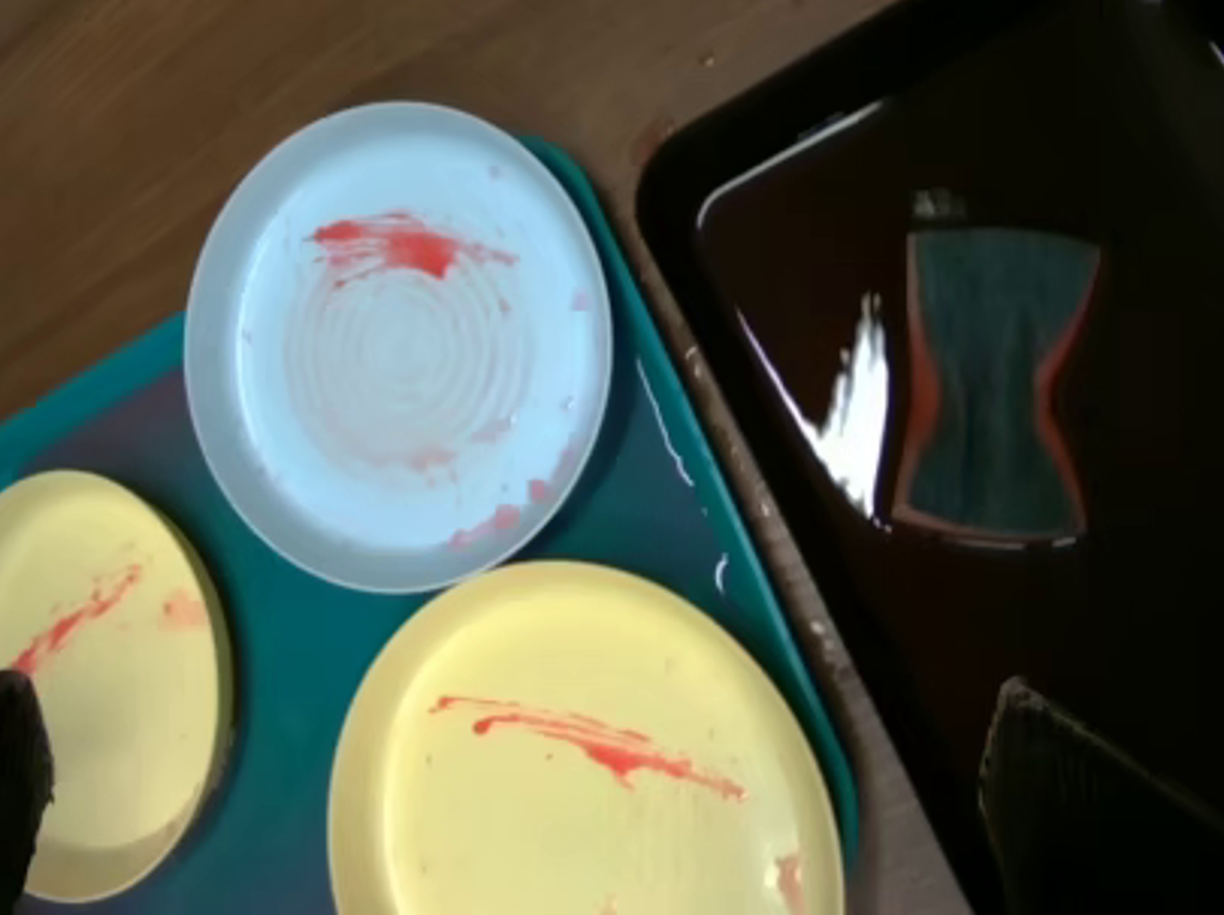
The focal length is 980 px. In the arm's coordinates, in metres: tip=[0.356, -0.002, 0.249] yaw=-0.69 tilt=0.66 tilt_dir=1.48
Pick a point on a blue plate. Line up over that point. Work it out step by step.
Blue plate: at (409, 345)
Going straight down, the gripper lands at: (817, 550)
Offset right in the picture ≈ -0.154 m
Offset up in the picture ≈ 0.075 m
Picture right, in the arm's axes = (cos(yaw), sin(yaw)) = (cos(-0.69), sin(-0.69)) = (0.771, -0.637)
Picture up, in the arm's axes = (-sin(yaw), cos(yaw)) = (0.637, 0.771)
Move = offset right · picture right + offset up · picture up = -0.154 · (0.771, -0.637) + 0.075 · (0.637, 0.771) = (-0.071, 0.156) m
New position = tip + move = (0.356, -0.002) + (-0.071, 0.156) = (0.285, 0.154) m
Distance to move = √((-0.071)² + 0.156²) = 0.171 m
Lined up before moving (within 0.02 m)? 0.171 ≥ 0.02, so no
